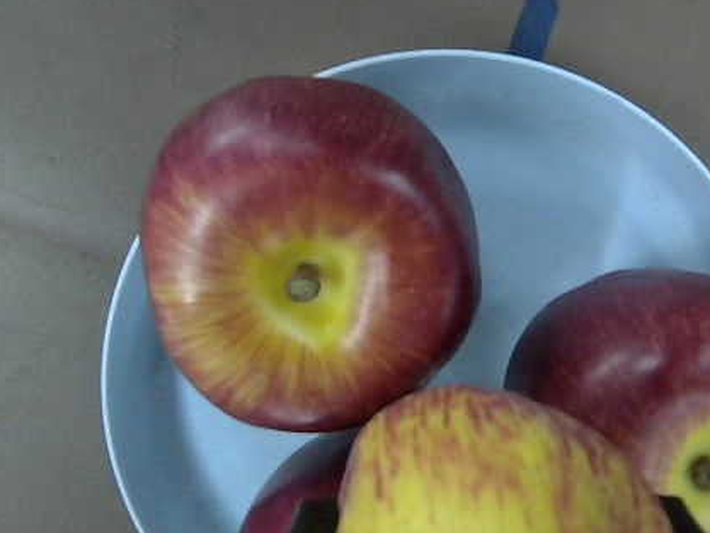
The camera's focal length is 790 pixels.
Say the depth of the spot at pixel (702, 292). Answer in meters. 0.171 m.
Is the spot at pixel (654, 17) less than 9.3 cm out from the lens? No.
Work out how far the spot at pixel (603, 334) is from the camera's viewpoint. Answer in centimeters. 17.0 cm.
